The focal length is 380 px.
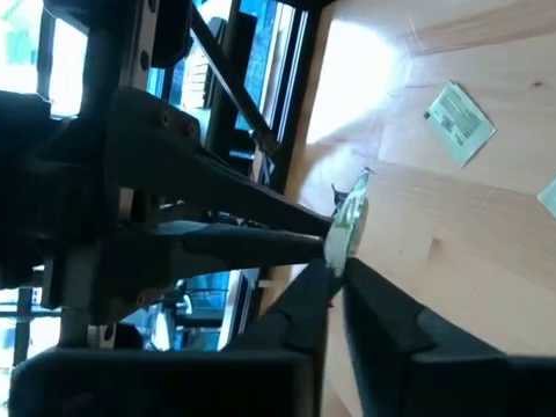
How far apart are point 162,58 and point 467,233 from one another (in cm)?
21.8

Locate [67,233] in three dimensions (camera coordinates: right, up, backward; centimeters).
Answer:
(-6.7, -0.8, -12.0)

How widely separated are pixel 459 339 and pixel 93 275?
0.352ft

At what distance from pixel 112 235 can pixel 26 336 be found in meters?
3.797

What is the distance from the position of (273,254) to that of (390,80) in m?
0.287

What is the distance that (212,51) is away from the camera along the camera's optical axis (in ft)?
1.626

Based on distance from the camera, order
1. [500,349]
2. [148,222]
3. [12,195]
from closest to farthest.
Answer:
[12,195] < [148,222] < [500,349]

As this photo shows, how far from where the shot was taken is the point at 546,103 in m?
0.213

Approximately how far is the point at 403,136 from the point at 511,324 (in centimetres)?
17.5

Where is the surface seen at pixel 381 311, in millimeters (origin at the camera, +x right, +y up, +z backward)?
(20, -20, -71)

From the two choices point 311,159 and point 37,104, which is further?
point 311,159

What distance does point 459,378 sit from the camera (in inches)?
1.56

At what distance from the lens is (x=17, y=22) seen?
2.516 meters

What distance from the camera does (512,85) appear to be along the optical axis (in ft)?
0.772

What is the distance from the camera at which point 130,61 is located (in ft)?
0.425

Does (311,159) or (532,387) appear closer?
(532,387)

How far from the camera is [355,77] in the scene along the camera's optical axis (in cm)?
41.1

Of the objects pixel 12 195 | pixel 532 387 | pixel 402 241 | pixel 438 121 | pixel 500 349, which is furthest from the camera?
pixel 402 241

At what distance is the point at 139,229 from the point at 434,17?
302 millimetres

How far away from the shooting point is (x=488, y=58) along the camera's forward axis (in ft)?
0.835

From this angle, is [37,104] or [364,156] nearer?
[37,104]

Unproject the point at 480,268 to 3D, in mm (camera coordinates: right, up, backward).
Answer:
(133, -39, -242)

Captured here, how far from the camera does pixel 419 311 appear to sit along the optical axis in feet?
0.230
